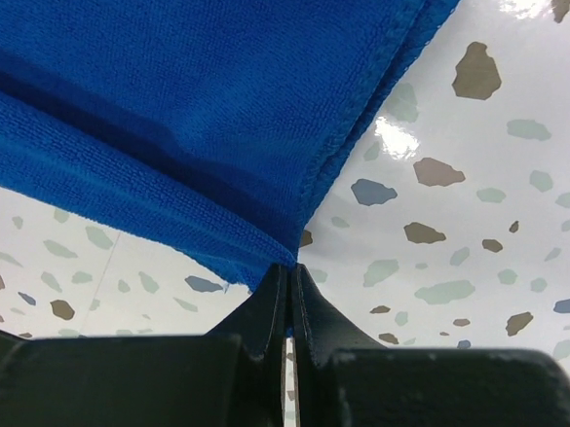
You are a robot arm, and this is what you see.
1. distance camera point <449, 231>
0.166 m
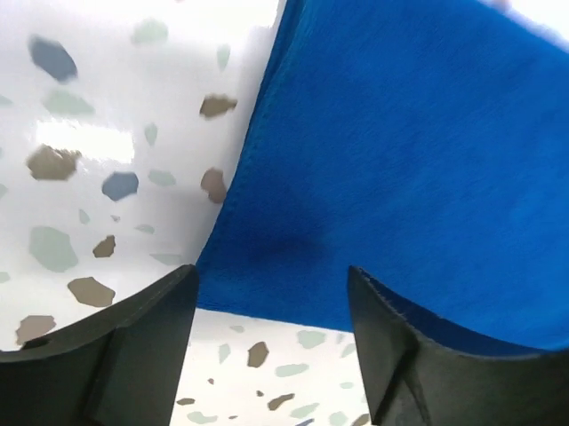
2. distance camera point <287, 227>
0.170 m
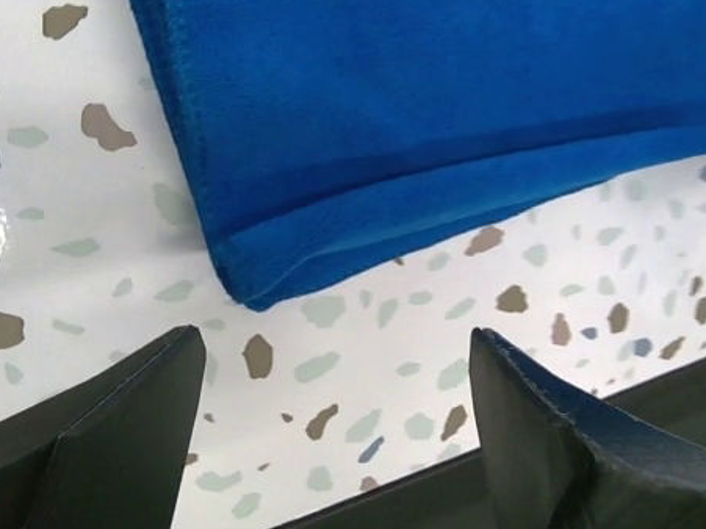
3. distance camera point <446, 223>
0.264 m
